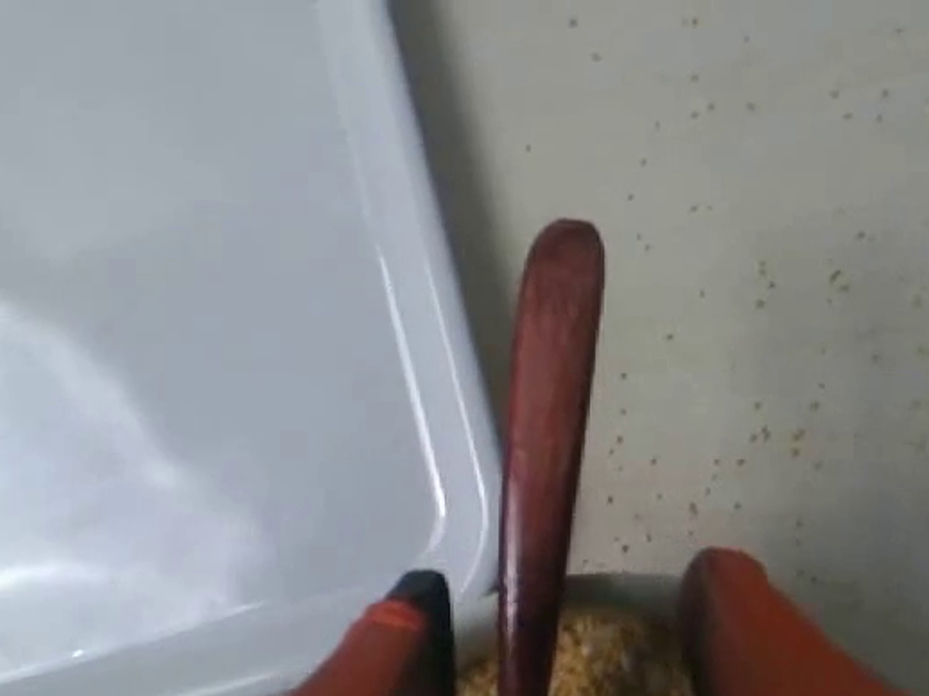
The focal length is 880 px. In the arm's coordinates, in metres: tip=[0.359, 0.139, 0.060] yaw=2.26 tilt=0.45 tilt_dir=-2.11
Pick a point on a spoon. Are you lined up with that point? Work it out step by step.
Spoon: pixel (524, 574)
Spot straight below the gripper: (602, 597)
Error right in the picture ≈ -0.006 m
Error up in the picture ≈ 0.010 m
Picture right, in the arm's axes = (cos(yaw), sin(yaw)) = (cos(2.26), sin(2.26)) = (-0.636, 0.772)
Picture up, in the arm's axes = (-sin(yaw), cos(yaw)) = (-0.772, -0.636)
Move = error right × picture right + error up × picture up = -0.006 × (-0.636, 0.772) + 0.010 × (-0.772, -0.636) = (-0.004, -0.011) m
Target = tip + move = (0.359, 0.139) + (-0.004, -0.011) = (0.355, 0.128) m
Length of the move = √((-0.004)² + (-0.011)²) = 0.012 m
Lined up (within 0.02 m)? 0.012 < 0.02, so yes
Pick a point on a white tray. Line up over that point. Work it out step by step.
White tray: pixel (241, 429)
Spot straight below the gripper: (602, 597)
Error right in the picture ≈ -0.094 m
Error up in the picture ≈ 0.029 m
Picture right, in the arm's axes = (cos(yaw), sin(yaw)) = (cos(2.26), sin(2.26)) = (-0.636, 0.772)
Picture up, in the arm's axes = (-sin(yaw), cos(yaw)) = (-0.772, -0.636)
Move = error right × picture right + error up × picture up = -0.094 × (-0.636, 0.772) + 0.029 × (-0.772, -0.636) = (0.037, -0.091) m
Target = tip + move = (0.359, 0.139) + (0.037, -0.091) = (0.396, 0.048) m
Length of the move = √(0.037² + (-0.091)²) = 0.098 m
Lined up before the move (within 0.02 m)? 0.098 ≥ 0.02, so no
